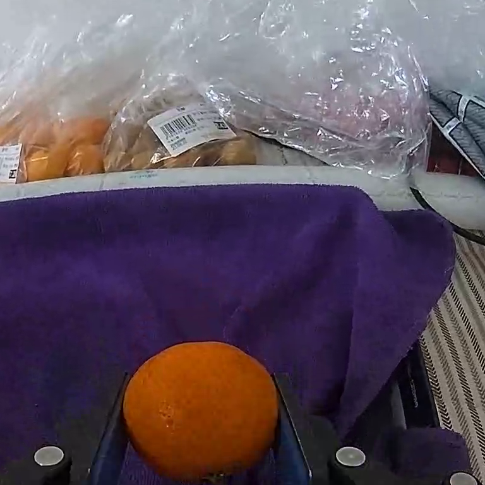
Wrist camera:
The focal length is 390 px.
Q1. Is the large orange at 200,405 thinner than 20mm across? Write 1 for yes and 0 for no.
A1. 0

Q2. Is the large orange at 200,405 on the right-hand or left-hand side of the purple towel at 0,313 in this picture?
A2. right

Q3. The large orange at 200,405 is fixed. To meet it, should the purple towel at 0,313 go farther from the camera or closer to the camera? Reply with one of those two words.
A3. closer

